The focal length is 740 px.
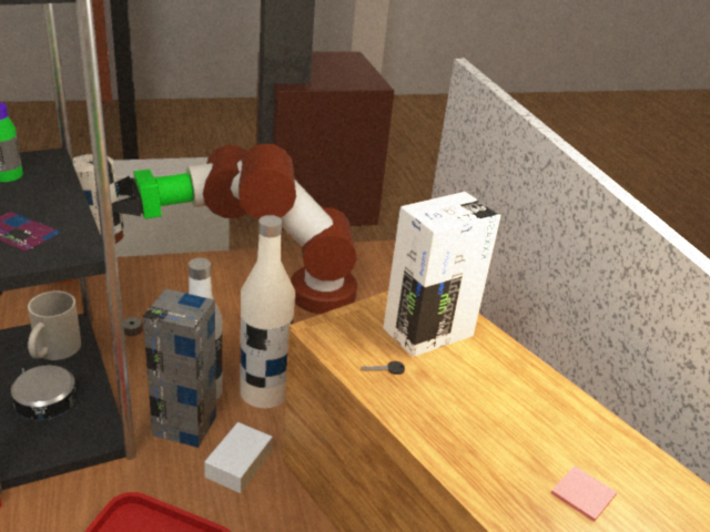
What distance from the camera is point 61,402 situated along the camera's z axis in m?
1.015

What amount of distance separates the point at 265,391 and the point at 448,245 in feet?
1.376

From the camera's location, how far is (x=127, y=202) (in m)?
1.168

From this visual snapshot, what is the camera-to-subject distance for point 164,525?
2.986 feet

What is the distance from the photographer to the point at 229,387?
1.135 m

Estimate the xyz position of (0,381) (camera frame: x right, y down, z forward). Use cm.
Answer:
(-52.4, 17.1, 107.2)

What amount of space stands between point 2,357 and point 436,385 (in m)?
0.692

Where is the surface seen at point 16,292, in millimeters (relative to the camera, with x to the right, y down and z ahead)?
(-600, 46, 1286)

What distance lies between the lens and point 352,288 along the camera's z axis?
133.1 centimetres

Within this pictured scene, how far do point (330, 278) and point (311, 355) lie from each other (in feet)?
1.387

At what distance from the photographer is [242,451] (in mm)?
988

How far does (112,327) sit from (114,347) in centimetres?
3.1

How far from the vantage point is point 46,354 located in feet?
3.626

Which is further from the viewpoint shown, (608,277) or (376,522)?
(608,277)

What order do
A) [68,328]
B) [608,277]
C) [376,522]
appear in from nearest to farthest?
1. [376,522]
2. [608,277]
3. [68,328]

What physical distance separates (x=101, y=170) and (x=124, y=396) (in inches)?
12.52

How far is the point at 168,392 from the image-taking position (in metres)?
0.983

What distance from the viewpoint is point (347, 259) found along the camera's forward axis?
126.7 centimetres

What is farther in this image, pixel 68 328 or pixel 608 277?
pixel 68 328

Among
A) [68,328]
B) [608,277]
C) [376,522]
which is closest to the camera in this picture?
[376,522]

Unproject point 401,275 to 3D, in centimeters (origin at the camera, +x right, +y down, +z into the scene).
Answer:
(5.3, 1.1, 85.5)

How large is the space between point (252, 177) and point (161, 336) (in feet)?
1.097

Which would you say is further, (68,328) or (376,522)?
(68,328)
